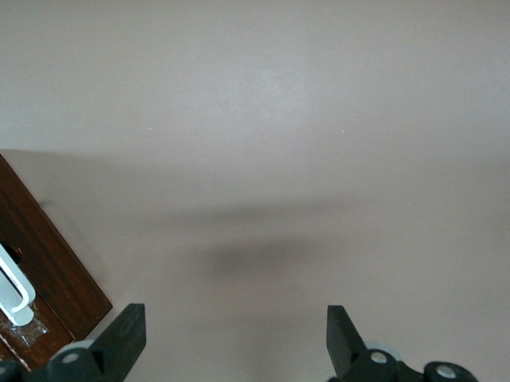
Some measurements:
Is the long white bar handle seen at x=17, y=290 less than 0.2 m away from the gripper tips or not?
no
